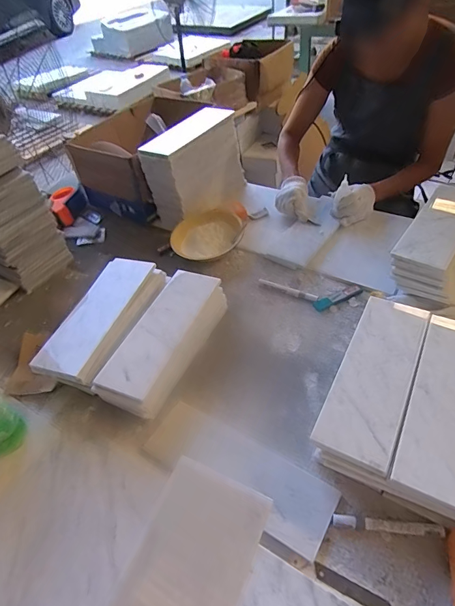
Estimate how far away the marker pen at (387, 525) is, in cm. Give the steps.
Opposite edges: (330, 520), (445, 532)
Physical size across the line of sight ≈ 15.6 cm
Size in the image = sqrt((445 - 330)^2 + (532 - 520)^2) = 116 px
Focal length ≈ 380 px
Distance from the camera = focal length * physical size / size in the image = 380 * 15.6 / 116 = 51.1 cm
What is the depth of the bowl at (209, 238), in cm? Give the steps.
Opposite edges: (169, 242), (246, 225)
Physical size across the line of sight ≈ 20.4 cm
Size in the image = sqrt((246 - 169)^2 + (242 - 225)^2) = 79 px
Distance from the camera = focal length * physical size / size in the image = 380 * 20.4 / 79 = 98.1 cm
